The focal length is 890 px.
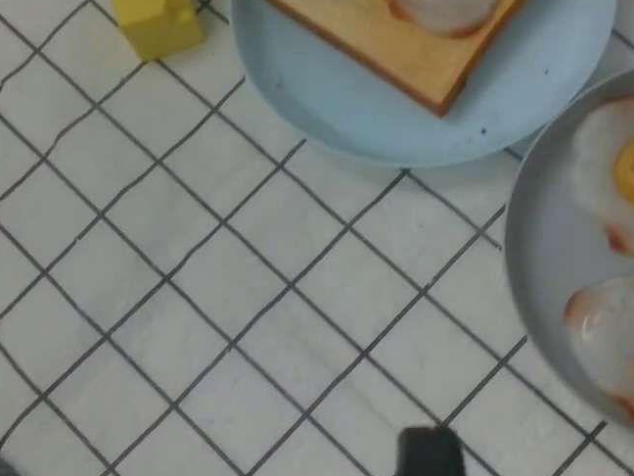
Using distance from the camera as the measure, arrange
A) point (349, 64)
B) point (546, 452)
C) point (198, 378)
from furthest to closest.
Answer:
point (349, 64) → point (198, 378) → point (546, 452)

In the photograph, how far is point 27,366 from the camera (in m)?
0.428

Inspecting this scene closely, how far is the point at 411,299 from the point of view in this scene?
16.24 inches

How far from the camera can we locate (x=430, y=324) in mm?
408

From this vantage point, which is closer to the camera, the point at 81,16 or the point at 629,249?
the point at 629,249

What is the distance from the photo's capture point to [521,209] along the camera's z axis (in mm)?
409

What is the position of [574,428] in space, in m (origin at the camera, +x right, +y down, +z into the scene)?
(0.112, 0.083, 0.384)

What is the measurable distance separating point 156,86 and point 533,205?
0.203m

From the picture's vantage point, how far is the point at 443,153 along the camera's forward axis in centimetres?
43.2

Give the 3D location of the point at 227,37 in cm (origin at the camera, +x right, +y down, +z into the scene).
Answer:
(-4.7, -10.5, 47.1)

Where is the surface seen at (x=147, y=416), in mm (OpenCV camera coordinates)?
(-80, 84, 412)

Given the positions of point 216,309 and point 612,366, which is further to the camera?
point 216,309

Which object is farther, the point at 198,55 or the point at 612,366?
the point at 198,55

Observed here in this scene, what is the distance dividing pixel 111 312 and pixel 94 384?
3.5 centimetres

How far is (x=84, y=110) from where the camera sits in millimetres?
468

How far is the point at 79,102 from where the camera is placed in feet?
1.541

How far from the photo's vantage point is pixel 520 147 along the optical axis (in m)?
0.427

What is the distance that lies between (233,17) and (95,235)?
0.424 ft

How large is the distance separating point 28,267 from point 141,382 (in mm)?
85

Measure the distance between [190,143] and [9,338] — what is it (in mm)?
132

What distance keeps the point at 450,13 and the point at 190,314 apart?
0.189 meters

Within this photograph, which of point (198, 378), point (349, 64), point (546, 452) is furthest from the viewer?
point (349, 64)

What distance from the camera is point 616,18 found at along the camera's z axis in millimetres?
444
